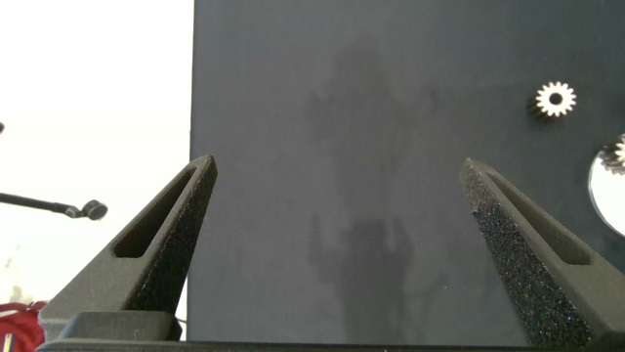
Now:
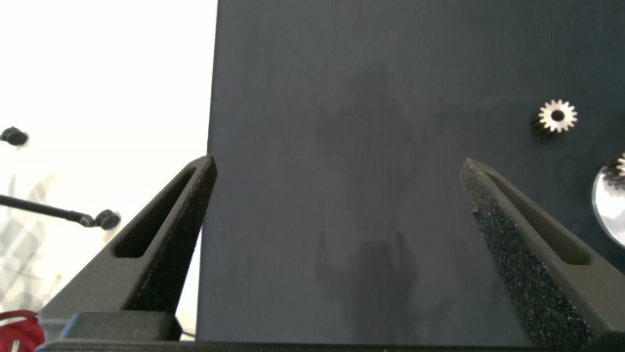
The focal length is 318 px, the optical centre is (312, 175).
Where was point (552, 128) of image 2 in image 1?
[549, 112]
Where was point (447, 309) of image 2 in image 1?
[442, 299]
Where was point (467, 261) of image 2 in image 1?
[461, 250]
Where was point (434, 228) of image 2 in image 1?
[427, 217]
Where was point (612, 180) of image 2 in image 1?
[610, 165]
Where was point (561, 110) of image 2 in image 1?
[559, 93]
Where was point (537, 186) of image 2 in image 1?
[533, 172]
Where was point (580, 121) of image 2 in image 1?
[578, 104]
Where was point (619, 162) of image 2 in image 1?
[618, 147]
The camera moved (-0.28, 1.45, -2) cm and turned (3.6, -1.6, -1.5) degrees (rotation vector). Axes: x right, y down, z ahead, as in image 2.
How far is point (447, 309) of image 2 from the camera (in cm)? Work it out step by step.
Match in image 1: (442, 299)
Lens distortion: small
With the camera's turn undone = (442, 299) rotated by (-3.6, 1.6, 1.5) degrees = (453, 328)
Parallax in y = 328 - 309 = 19 px
Pixels from centre = 328 - 175 = 153 px
Depth = (focal length · move down - pixels from centre · move ahead) / parallax = (318 · 1.45 - 153 · (-2)) / 19 = (461.1 - (-306)) / 19 = 767.1 / 19 = 40.4 cm
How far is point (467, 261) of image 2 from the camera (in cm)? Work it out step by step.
Match in image 1: (461, 250)
Lens distortion: small
With the camera's turn undone = (461, 250) rotated by (-3.6, 1.6, 1.5) degrees = (472, 277)
Parallax in y = 277 - 261 = 16 px
Pixels from centre = 277 - 175 = 102 px
Depth = (focal length · move down - pixels from centre · move ahead) / parallax = (318 · 1.45 - 102 · (-2)) / 16 = (461.1 - (-204)) / 16 = 665.1 / 16 = 41.6 cm
